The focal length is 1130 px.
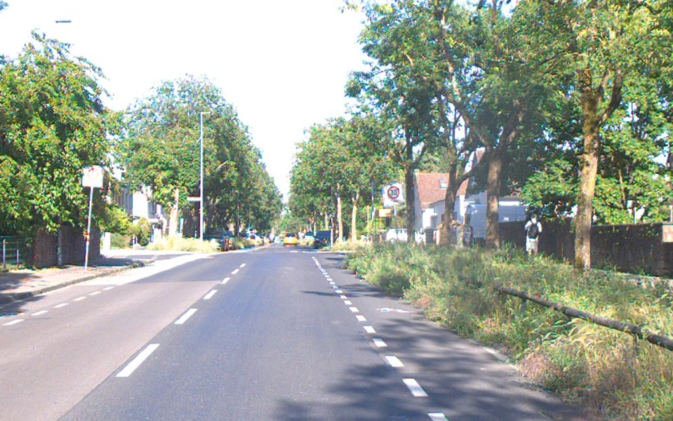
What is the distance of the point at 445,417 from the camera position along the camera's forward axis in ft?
28.9

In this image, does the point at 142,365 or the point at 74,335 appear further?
the point at 74,335

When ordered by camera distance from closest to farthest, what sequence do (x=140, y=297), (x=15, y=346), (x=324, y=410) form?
(x=324, y=410) < (x=15, y=346) < (x=140, y=297)

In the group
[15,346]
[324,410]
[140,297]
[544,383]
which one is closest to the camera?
[324,410]

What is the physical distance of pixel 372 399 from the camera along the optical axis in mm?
9734

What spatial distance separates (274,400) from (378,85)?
39.2 m

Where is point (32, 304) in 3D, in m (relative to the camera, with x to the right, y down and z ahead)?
(-5.96, 1.76, 22.11)

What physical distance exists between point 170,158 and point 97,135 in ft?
119

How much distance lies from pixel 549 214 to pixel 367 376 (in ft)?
127

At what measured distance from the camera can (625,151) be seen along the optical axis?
4108 cm

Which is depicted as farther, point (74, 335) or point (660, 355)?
point (74, 335)

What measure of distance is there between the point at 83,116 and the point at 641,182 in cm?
1972

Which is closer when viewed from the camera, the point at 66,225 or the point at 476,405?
the point at 476,405

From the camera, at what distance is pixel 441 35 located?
114 feet

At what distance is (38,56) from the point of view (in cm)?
3637

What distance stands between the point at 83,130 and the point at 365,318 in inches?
831

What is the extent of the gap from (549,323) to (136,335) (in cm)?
549

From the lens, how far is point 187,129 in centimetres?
7700

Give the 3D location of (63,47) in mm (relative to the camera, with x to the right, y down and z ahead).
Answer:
(-9270, -5284, 38268)

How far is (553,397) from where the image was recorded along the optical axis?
33.6ft

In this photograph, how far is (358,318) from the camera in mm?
18351

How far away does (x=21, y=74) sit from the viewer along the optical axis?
123 feet

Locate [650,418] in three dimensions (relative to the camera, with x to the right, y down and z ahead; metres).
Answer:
(2.42, 1.53, 8.78)
